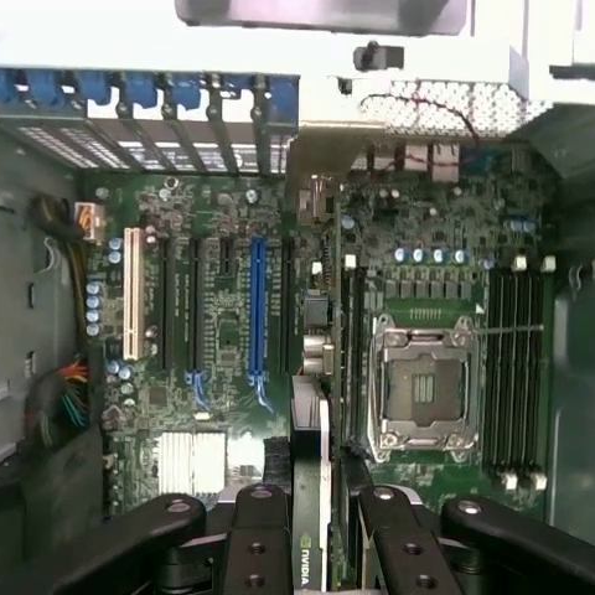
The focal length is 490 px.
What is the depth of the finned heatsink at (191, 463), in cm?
33.4
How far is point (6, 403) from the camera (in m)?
0.247
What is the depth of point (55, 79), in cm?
20.5
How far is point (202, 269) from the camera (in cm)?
33.1
